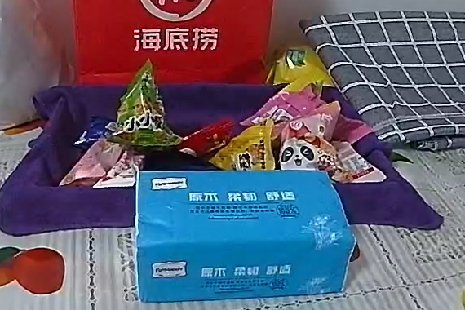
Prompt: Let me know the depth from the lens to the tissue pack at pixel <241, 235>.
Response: 33.7 centimeters

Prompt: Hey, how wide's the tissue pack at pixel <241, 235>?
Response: 9.7 centimeters

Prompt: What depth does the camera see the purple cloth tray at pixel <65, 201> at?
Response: 38.9 centimeters

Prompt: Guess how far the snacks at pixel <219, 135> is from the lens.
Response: 46.9 centimeters

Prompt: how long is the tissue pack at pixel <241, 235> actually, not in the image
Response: 15.1 centimeters

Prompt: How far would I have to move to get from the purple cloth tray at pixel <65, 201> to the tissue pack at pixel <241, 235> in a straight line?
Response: 15.5 centimeters

